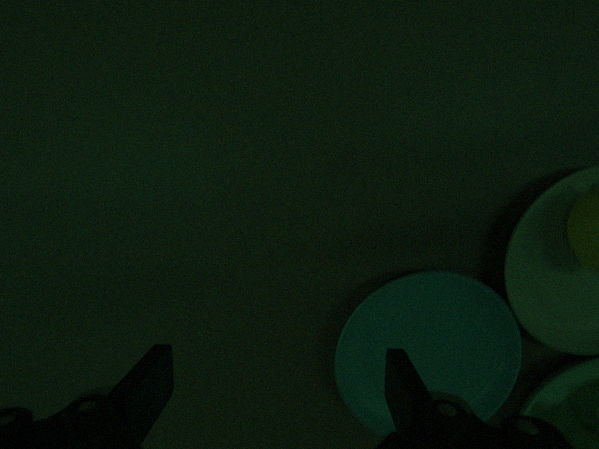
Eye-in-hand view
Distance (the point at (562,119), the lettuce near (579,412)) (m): 0.32
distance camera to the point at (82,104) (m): 0.36
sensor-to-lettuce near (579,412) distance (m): 0.41
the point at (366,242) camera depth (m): 0.38
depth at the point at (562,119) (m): 0.36
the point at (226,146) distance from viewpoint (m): 0.36
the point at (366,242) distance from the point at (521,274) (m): 0.16
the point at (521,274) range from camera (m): 0.37
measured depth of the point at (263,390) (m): 0.42
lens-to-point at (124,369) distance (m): 0.41
